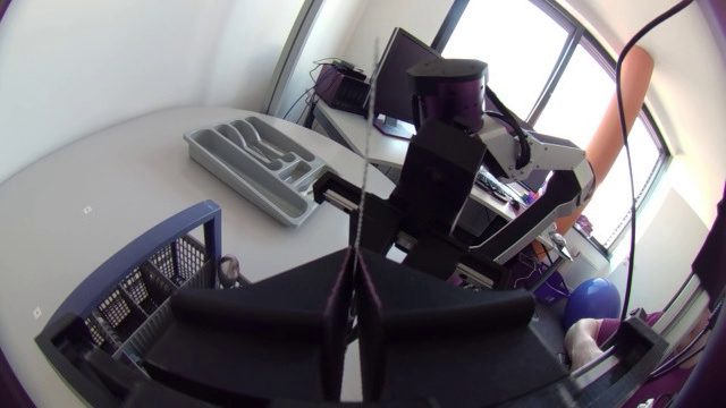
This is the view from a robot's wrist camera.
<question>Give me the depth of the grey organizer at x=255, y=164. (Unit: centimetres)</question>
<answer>That's 56.7 cm.</answer>
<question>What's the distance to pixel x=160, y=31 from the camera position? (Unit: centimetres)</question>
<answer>Somewhere near 47.7 cm.</answer>
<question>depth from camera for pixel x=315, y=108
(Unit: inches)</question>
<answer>56.6 in from the camera.</answer>
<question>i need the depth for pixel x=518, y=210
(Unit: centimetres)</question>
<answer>It's roughly 148.0 cm from the lens.</answer>
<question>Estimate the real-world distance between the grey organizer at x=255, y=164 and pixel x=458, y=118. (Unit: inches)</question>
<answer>Around 19.6 in, point to point.</answer>
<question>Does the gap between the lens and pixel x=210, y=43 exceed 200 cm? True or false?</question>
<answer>false</answer>
